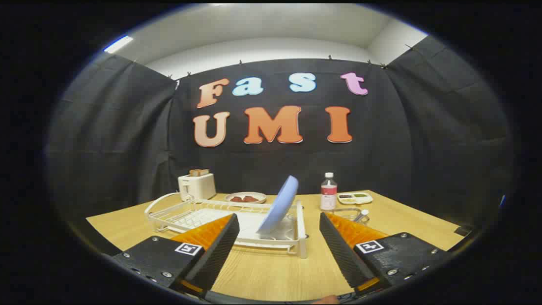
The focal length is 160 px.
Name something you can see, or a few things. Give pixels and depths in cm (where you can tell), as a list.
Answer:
- plate [277,205]
- tabletop [270,272]: 22.4 cm
- rack [252,241]

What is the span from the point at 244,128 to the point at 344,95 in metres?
0.658

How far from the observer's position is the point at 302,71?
0.919m

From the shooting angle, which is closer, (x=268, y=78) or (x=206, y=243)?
(x=206, y=243)

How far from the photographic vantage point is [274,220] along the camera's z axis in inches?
12.15

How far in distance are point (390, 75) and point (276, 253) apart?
4.512 ft

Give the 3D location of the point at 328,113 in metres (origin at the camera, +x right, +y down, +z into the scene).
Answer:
(0.330, -0.265, 0.874)

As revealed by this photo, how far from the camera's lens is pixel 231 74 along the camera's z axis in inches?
38.73

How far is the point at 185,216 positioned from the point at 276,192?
1.718ft

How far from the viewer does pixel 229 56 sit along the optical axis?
3.501 ft

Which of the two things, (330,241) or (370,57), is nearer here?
(330,241)

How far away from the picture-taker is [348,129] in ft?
2.792

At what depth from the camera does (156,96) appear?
2.833 ft

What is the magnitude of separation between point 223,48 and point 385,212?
5.537ft

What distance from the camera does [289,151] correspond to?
0.883 m

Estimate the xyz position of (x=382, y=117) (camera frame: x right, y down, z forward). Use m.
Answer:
(0.700, -0.263, 0.823)

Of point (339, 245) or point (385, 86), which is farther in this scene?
point (385, 86)

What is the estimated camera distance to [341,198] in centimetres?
65.6
